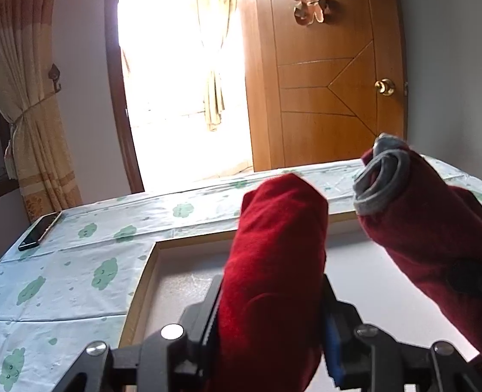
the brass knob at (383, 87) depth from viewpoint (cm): 80.0
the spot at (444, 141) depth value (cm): 74.7
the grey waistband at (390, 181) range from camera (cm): 12.1
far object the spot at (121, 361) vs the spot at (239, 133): spot at (239, 133)
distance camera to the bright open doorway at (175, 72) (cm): 261.2
